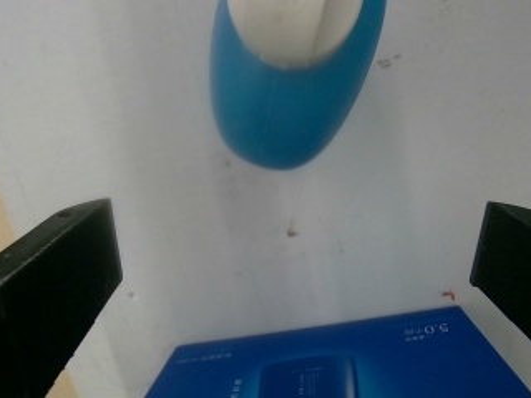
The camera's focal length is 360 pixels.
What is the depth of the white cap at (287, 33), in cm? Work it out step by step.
Real size: about 2.6 cm
Endpoints: (239, 33), (347, 33)
Size in pixels = 347 - 239 = 108 px
Depth = focal length * real size / size in pixels = 360 * 2.6 / 108 = 8.7 cm
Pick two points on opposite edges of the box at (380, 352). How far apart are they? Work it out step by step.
Real size: about 24.3 cm
Endpoints: (175, 352), (495, 352)
Size in pixels = 495 - 175 = 320 px
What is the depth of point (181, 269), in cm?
30.9
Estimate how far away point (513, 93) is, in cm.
25.2
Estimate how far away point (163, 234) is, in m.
0.30
